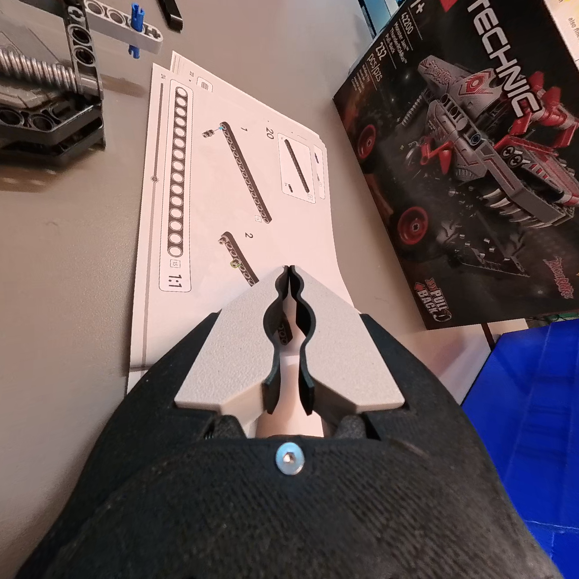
### By how much does the camera's distance to the point at x=526, y=196 exceed its distance to the point at x=38, y=190?
5.9cm

### By how much does the camera's distance to the point at x=524, y=360 exceed its distance to the point at x=499, y=471?
10.0cm

### By how much does the camera's distance to the point at x=255, y=244 exceed its distance to the point at x=161, y=409?
9.5cm

